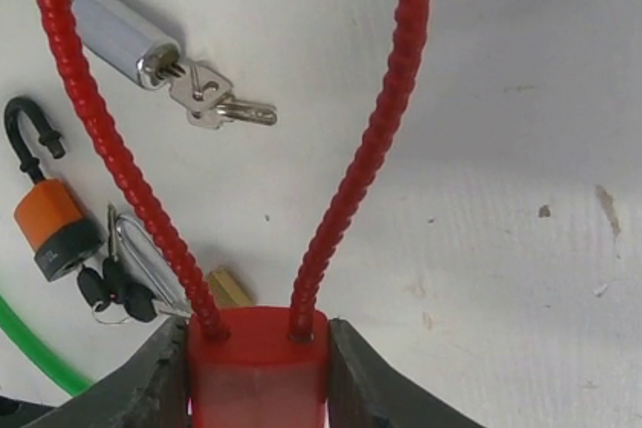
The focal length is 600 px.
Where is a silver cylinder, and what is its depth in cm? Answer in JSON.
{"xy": [116, 34], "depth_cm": 20.9}
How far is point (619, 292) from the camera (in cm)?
17.0
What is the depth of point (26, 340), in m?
0.420
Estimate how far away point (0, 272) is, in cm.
40.6
